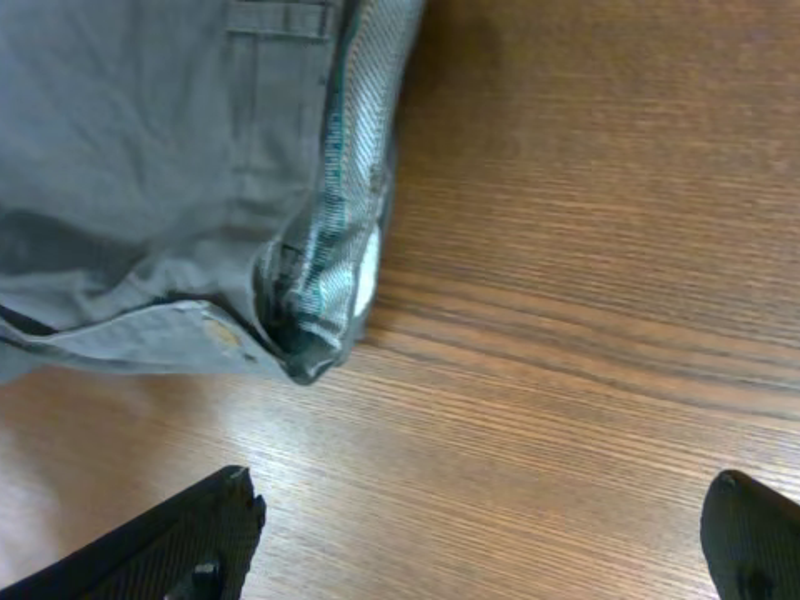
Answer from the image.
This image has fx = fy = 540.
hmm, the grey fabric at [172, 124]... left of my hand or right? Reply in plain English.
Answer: From what I can see, left.
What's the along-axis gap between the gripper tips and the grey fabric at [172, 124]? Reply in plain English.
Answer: I'd say 0.156 m.
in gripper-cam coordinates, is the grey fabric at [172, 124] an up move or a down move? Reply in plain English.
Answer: It's up.
